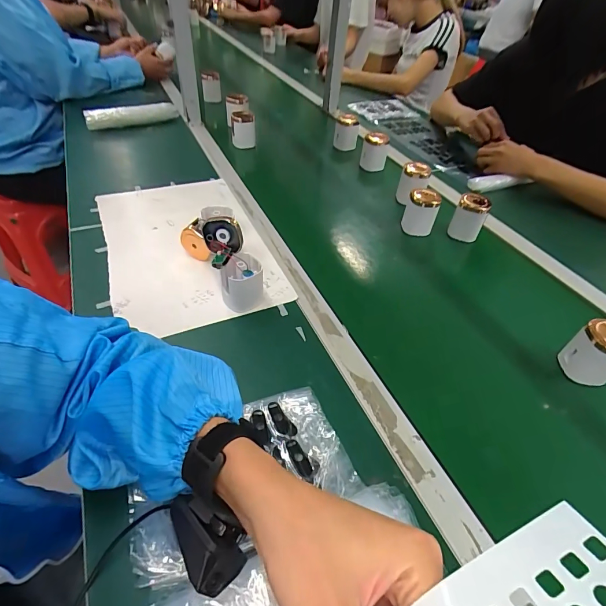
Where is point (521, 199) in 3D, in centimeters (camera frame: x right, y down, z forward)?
(50.2, -23.8, 83.5)

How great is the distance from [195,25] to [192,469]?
2.823 meters

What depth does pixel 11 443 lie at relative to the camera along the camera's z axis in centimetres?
27.6

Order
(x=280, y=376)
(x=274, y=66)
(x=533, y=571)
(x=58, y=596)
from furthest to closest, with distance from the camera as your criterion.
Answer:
(x=274, y=66)
(x=280, y=376)
(x=58, y=596)
(x=533, y=571)

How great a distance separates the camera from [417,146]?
1027 millimetres

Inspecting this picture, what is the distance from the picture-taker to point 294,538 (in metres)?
0.186

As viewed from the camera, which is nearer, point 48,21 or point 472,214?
point 472,214

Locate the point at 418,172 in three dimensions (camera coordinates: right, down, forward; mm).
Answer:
(235, -267, 742)

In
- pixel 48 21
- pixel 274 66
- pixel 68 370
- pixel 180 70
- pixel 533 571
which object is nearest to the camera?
pixel 533 571

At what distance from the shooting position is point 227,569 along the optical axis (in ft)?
0.753

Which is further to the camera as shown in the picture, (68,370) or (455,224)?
(455,224)

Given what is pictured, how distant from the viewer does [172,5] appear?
1.007m

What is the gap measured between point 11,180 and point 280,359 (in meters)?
1.224

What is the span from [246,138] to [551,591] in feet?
3.457

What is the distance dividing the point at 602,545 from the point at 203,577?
0.217 m

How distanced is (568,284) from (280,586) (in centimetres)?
67.7

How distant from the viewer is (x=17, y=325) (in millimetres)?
271

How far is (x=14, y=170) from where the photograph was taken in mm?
1152

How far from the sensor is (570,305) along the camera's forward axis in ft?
2.073

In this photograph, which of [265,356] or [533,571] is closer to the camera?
[533,571]

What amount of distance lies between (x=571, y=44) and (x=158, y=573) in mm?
1038

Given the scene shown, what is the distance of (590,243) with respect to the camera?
804 millimetres

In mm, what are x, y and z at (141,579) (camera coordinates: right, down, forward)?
(-130, 224, 295)
